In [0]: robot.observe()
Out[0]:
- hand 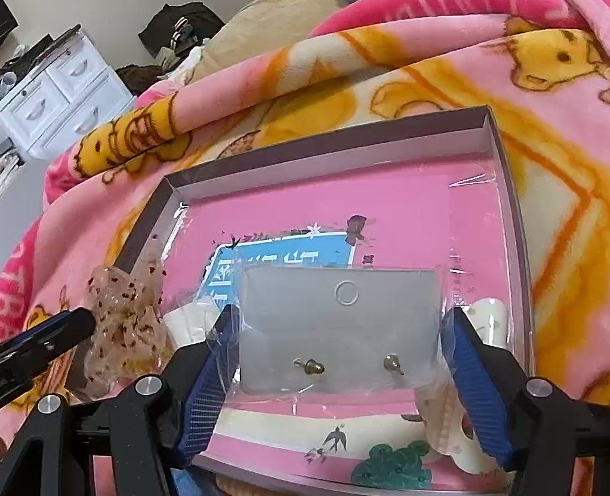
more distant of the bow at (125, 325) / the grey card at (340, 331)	The bow
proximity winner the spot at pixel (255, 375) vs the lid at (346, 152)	The spot at pixel (255, 375)
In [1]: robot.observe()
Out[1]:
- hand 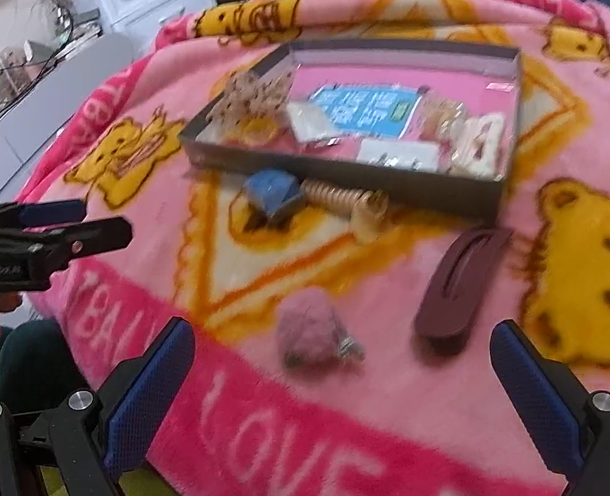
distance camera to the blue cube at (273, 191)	26.3 cm
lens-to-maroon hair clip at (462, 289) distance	18.1 cm
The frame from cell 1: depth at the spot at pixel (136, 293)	27.2 cm
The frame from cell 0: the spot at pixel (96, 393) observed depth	24.5 cm
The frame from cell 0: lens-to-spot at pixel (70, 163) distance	47.2 cm
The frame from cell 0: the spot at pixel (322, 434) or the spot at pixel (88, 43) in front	The spot at pixel (322, 434)
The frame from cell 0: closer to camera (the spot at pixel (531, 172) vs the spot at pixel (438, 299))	The spot at pixel (438, 299)
